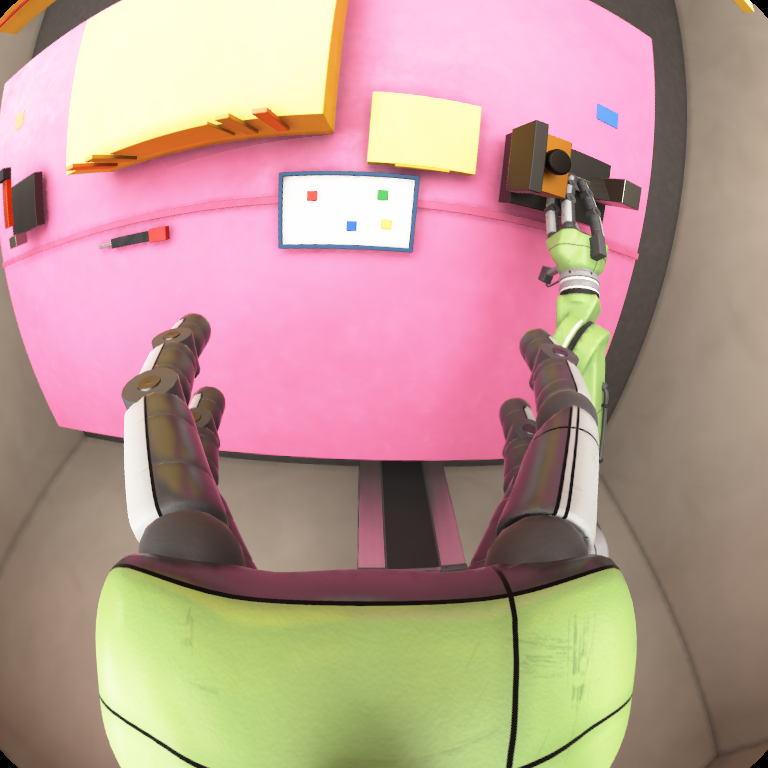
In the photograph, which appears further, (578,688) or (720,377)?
(720,377)

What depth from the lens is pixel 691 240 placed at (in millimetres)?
1018

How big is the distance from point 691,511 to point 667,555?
0.305 meters

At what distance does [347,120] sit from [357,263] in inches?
10.52

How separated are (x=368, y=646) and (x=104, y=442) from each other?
272.7cm

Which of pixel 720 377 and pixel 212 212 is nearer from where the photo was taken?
pixel 212 212

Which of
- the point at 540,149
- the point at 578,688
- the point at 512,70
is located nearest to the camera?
the point at 578,688

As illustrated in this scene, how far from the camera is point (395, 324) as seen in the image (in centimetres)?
62.0

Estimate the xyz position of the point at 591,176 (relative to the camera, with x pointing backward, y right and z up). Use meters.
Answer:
(-0.393, 0.363, 0.363)

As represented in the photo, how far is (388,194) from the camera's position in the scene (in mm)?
478

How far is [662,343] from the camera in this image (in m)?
1.342

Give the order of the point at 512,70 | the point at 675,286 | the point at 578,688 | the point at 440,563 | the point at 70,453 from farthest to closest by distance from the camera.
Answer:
the point at 70,453 > the point at 675,286 > the point at 440,563 > the point at 512,70 > the point at 578,688

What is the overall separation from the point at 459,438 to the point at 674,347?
1530 mm

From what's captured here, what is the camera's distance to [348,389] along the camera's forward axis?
0.697 metres

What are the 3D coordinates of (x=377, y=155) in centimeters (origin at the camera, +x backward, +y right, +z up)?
(-42.0, -1.0, 36.4)

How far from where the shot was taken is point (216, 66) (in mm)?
238

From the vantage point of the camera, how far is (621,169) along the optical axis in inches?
17.03

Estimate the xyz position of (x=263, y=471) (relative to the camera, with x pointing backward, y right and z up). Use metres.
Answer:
(-1.772, -0.720, -0.523)

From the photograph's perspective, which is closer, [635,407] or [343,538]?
[343,538]

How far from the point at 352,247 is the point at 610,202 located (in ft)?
1.457

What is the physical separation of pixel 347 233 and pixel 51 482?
2.581 metres

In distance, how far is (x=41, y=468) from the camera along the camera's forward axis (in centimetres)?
121.2

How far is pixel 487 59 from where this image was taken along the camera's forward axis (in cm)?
33.6
